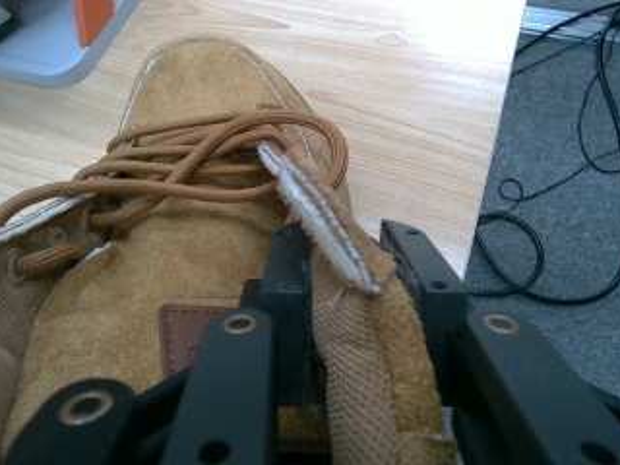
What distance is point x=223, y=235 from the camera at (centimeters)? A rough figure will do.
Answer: It's about 16 centimeters away.
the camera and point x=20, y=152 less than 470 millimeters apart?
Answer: yes
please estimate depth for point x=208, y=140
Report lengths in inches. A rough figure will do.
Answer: 6 inches, roughly.
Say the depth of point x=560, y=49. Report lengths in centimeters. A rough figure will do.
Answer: About 106 centimeters from the camera.
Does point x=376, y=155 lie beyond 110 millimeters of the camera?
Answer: yes
